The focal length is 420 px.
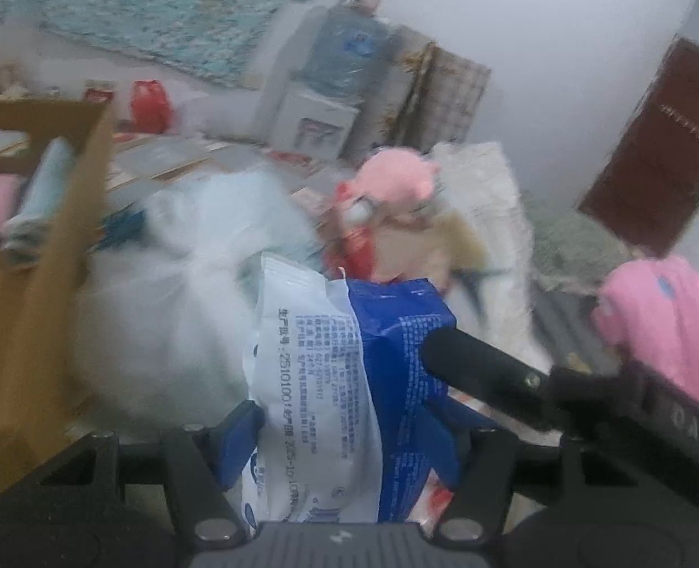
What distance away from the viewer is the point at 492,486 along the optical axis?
73 millimetres

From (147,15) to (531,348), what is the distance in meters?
1.818

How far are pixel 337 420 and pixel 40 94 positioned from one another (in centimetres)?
203.0

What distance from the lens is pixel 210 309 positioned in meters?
0.240

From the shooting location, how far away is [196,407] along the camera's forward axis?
0.240 m

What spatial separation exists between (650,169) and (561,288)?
7.723ft

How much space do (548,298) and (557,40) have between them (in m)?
2.031

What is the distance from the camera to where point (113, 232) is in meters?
0.274

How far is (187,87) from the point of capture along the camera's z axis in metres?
1.608

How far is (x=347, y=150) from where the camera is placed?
1.880 metres

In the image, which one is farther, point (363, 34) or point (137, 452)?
point (363, 34)

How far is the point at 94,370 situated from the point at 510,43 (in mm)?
2278

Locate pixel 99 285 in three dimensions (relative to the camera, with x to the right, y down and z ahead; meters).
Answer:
(-0.155, -0.001, 0.227)

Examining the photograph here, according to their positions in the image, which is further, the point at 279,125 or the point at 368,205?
the point at 279,125

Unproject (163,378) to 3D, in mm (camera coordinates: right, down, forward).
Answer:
(-114, 57, 232)

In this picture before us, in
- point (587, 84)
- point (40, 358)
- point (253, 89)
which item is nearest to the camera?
point (40, 358)

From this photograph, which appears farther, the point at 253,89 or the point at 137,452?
the point at 253,89

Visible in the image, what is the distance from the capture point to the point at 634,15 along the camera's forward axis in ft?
5.732

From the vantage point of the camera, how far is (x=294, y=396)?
0.133 metres

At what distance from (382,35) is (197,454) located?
5.923 feet

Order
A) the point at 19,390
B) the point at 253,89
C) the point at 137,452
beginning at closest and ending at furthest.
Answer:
the point at 137,452, the point at 19,390, the point at 253,89

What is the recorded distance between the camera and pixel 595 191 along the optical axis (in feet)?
8.323

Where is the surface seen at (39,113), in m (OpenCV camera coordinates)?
(-0.325, -0.189, 0.324)
